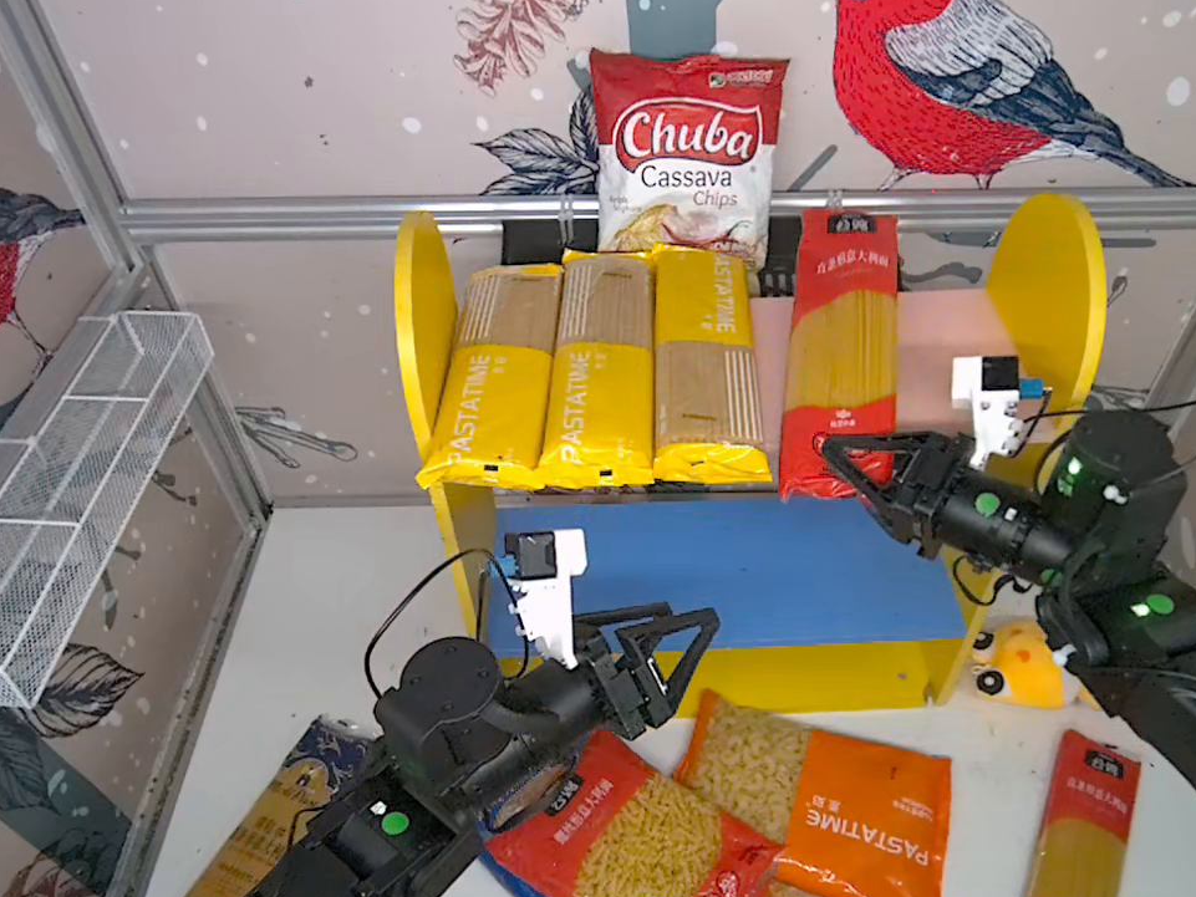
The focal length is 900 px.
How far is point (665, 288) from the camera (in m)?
0.819
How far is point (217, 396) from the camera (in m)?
1.137
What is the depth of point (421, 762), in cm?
49.5
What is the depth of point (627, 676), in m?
0.575
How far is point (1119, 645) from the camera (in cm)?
53.3
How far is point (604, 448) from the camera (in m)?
0.669
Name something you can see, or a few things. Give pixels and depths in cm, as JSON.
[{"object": "white wire mesh basket", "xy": [105, 436], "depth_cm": 87.0}]
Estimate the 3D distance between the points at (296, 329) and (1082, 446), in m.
0.894
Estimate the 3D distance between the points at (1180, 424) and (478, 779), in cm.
103.0
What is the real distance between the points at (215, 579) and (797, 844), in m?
0.825
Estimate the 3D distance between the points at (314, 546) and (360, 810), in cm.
77.5
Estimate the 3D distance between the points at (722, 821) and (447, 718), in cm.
45.1
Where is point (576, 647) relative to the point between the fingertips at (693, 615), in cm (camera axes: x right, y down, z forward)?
-8.0, 1.8, -5.9
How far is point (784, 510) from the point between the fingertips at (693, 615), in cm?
10.2
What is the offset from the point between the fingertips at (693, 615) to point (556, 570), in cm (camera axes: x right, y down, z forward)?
-9.3, -3.2, -6.0
